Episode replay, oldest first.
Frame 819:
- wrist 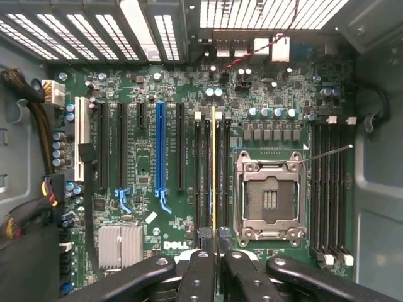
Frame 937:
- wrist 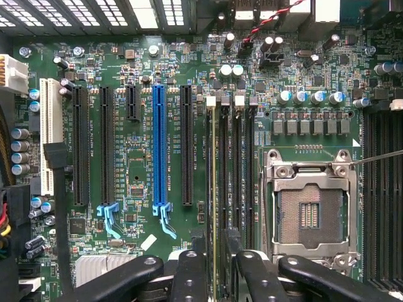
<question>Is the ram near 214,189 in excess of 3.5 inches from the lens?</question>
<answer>yes</answer>
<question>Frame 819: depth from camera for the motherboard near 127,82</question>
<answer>It's about 10.4 inches away.</answer>
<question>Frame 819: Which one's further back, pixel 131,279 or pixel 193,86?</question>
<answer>Pixel 193,86.</answer>
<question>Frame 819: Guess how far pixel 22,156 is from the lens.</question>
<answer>The camera is 9.0 inches from pixel 22,156.</answer>
